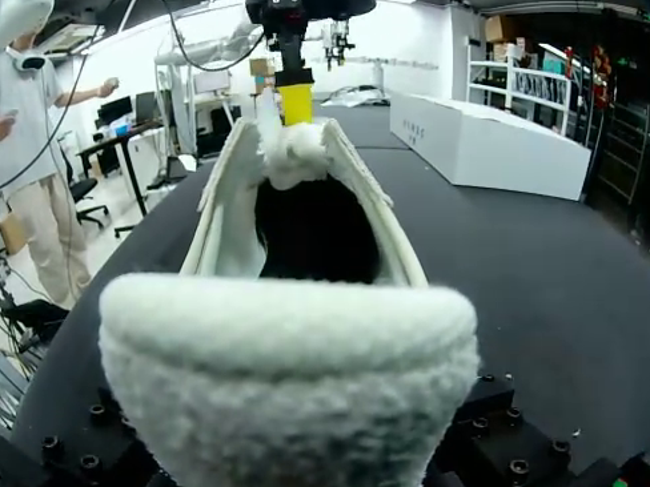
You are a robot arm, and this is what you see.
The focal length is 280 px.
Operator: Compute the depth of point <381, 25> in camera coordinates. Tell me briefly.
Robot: Along the camera's viewing axis, point <381, 25> is 10.8ft out.
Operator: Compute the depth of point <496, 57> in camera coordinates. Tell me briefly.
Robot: Along the camera's viewing axis, point <496, 57> is 10.3ft out.
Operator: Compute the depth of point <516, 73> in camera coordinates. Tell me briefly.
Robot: Along the camera's viewing axis, point <516, 73> is 8.4ft out.
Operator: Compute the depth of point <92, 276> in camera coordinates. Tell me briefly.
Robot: Along the camera's viewing axis, point <92, 276> is 4.5ft out.
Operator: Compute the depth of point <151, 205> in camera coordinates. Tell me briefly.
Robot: Along the camera's viewing axis, point <151, 205> is 5.6ft out.
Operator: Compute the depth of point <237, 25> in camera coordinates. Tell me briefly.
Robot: Along the camera's viewing axis, point <237, 25> is 3.5ft out.
